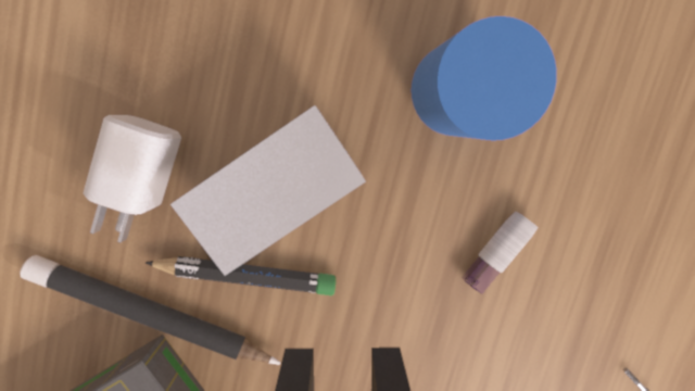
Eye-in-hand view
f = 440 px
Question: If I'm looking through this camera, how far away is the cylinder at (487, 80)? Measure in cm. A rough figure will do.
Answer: Around 17 cm

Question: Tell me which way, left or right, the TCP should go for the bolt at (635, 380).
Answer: Right

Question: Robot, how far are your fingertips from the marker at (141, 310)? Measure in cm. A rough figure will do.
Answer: Around 14 cm

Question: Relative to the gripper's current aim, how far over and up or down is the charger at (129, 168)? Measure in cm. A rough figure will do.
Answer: Left by 9 cm; up by 5 cm

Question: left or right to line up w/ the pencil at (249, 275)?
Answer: Left

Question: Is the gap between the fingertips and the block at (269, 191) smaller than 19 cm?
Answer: Yes

